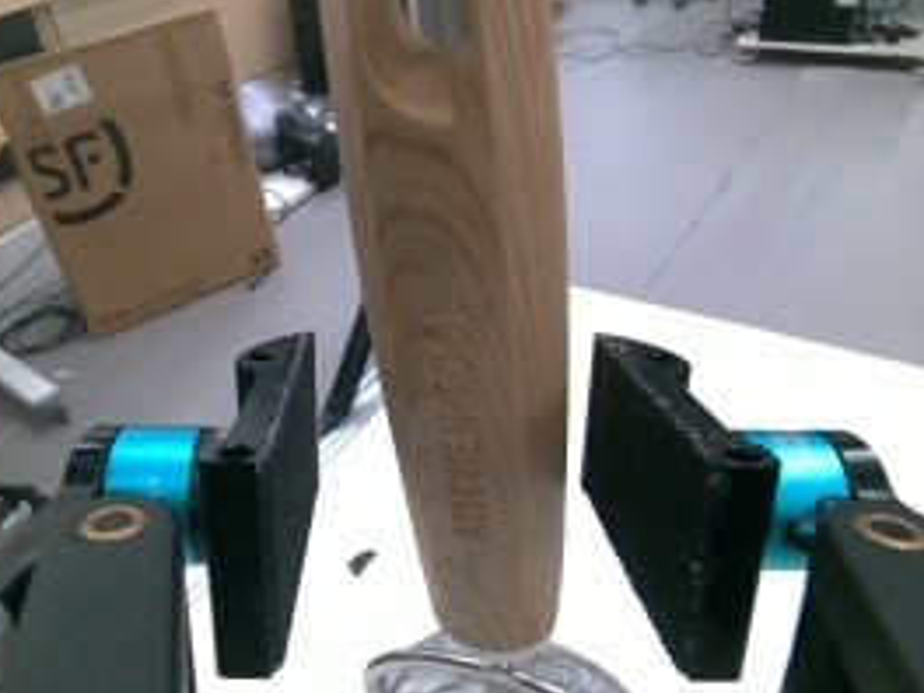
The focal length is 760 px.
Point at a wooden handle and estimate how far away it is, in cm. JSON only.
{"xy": [449, 124], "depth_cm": 8.0}
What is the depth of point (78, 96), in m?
1.604
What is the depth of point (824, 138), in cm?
229.0
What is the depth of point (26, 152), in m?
1.603
